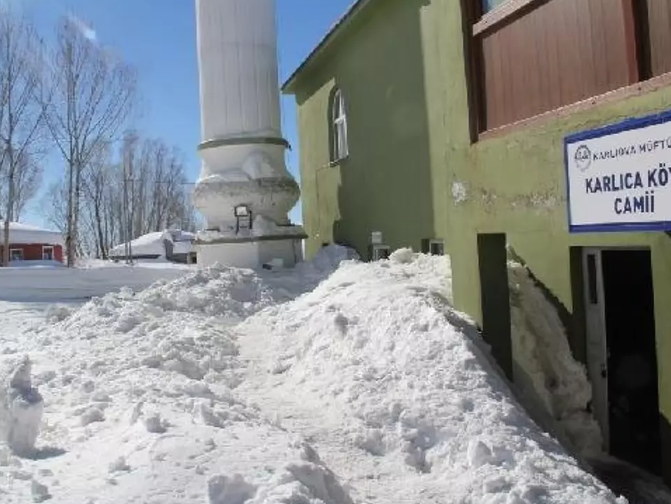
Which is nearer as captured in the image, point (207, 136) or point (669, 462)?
point (669, 462)

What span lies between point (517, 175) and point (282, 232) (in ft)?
26.7

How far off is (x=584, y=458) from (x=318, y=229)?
10727mm

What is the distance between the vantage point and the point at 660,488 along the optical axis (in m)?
5.88

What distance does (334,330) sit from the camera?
675 centimetres

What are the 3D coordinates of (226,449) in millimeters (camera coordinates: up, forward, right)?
(-1186, 4242, -658)

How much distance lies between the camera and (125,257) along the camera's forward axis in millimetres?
47639

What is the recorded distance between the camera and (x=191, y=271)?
1160 cm

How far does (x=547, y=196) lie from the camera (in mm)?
5522

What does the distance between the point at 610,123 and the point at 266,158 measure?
9641 mm

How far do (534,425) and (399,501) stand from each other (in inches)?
56.3

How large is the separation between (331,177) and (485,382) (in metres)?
9.97

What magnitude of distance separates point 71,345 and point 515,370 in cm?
486

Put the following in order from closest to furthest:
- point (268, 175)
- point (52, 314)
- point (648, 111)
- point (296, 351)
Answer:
1. point (648, 111)
2. point (296, 351)
3. point (52, 314)
4. point (268, 175)

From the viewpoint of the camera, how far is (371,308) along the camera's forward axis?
678cm

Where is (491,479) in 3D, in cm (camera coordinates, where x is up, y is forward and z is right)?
(-141, 441, 96)

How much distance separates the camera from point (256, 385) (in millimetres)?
6514

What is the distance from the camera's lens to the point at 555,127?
5.35m

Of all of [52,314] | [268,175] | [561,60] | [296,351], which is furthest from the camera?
[268,175]

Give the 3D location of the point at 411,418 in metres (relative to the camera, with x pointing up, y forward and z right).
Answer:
(-1.20, 5.14, 0.55)

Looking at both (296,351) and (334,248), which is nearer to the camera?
(296,351)

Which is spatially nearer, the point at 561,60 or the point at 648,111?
the point at 648,111

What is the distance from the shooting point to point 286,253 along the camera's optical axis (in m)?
13.8
